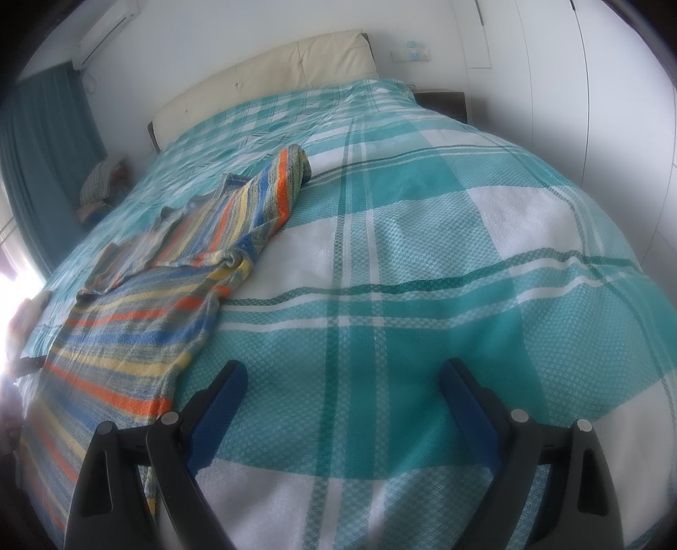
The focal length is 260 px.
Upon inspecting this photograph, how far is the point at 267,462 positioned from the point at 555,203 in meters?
0.235

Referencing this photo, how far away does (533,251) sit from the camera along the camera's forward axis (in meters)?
0.117

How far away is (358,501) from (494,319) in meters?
0.093

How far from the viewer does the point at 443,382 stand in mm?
93

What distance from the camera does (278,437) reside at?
0.295 ft

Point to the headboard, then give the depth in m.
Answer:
(271,81), 1.136 m

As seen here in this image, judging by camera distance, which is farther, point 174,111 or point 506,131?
point 174,111

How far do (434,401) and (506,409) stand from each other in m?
0.032

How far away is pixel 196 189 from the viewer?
398 millimetres

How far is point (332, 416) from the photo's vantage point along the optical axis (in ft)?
0.304

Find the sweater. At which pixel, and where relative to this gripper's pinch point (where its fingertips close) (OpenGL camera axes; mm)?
(169, 292), offset (-143, 36, -50)

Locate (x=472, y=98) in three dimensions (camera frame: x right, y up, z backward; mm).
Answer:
(849, 1269, -1205)

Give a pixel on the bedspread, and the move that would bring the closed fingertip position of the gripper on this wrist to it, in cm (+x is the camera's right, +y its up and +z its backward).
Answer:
[423,254], offset (4.4, 5.7, -1.3)

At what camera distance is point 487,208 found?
0.150 metres

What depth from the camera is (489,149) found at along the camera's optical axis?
0.687 ft

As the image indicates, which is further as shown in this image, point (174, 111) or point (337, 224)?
point (174, 111)

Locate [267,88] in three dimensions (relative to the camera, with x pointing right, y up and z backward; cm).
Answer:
(-45.6, 121.3, -115.7)

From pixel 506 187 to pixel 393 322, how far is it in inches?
5.68

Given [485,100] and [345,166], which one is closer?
[345,166]

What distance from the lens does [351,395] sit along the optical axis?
0.322 ft
